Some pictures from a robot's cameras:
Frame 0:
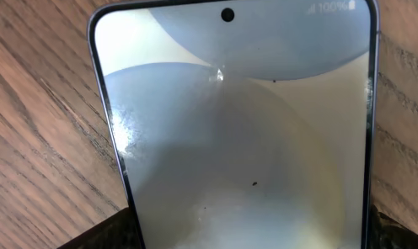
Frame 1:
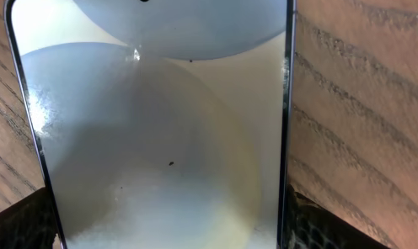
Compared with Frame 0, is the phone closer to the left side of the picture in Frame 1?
Yes
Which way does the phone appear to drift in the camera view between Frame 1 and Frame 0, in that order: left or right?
Right
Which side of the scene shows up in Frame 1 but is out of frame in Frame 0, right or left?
Right
